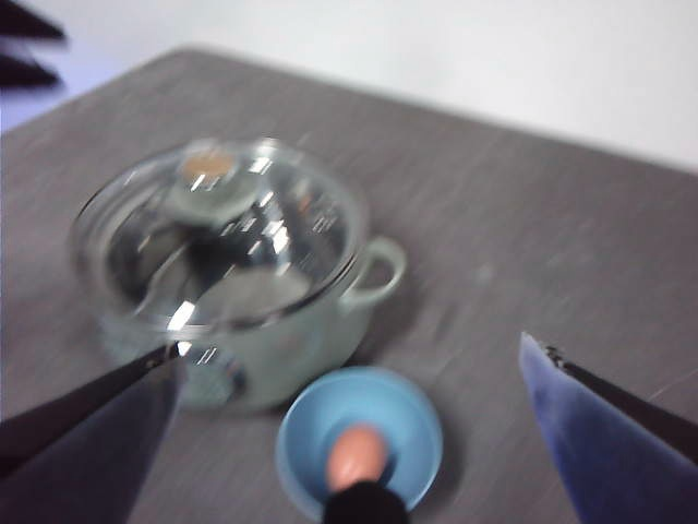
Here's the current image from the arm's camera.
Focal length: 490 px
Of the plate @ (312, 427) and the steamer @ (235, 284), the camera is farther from the steamer.
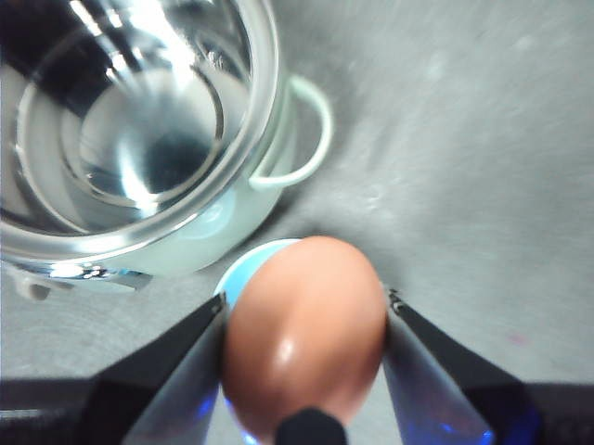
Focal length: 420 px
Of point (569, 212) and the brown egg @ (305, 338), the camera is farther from point (569, 212).
